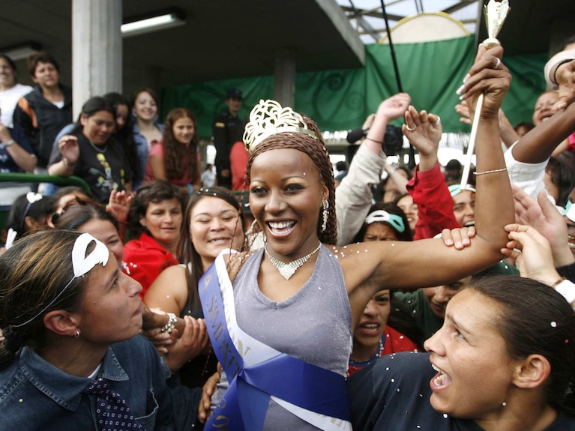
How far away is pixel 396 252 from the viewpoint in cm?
163

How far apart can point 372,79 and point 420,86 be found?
96 centimetres

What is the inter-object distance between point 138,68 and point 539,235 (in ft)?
31.7

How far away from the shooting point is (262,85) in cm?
989

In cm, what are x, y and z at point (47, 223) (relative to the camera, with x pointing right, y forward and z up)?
(-146, 284, -5)

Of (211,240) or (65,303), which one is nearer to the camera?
(65,303)

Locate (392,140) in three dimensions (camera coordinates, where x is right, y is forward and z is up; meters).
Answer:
(0.75, 3.36, 0.53)

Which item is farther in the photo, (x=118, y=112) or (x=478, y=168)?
(x=118, y=112)

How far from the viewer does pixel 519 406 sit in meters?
1.36

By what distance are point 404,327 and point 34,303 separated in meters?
1.79

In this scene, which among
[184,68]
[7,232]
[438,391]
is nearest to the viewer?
[438,391]

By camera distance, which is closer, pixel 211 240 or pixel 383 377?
pixel 383 377

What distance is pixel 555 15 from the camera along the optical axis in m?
6.87

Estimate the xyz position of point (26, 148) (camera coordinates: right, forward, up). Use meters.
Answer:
(-2.54, 4.55, 0.66)

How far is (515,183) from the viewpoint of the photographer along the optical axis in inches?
83.6

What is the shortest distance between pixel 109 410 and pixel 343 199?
1.61 meters

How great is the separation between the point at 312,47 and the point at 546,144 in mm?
7133

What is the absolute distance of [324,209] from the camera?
179 cm

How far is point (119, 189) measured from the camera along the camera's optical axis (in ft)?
13.7

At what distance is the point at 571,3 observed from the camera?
654cm

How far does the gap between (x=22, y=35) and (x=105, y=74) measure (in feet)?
13.6

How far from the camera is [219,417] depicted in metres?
1.69

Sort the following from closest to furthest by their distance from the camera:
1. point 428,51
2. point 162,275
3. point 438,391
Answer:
point 438,391 < point 162,275 < point 428,51
